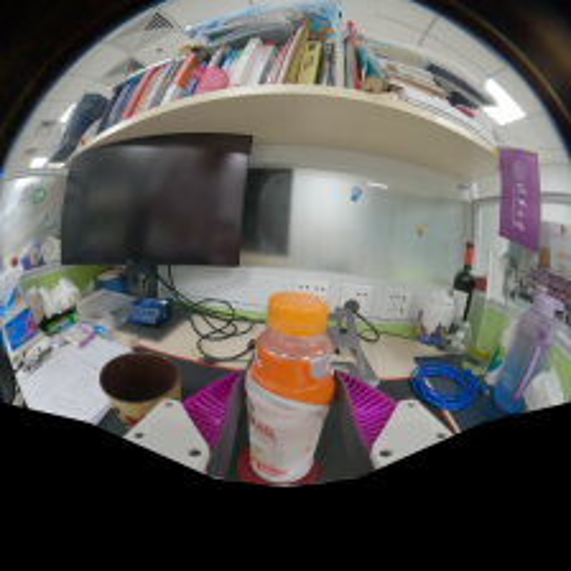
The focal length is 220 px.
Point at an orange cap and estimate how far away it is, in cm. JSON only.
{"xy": [296, 314], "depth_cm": 12.0}
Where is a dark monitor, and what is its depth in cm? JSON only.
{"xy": [164, 200], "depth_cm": 42.7}
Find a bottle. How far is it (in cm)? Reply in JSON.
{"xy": [289, 386], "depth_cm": 12.2}
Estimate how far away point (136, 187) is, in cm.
39.7
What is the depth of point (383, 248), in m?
0.533
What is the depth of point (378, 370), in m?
0.382
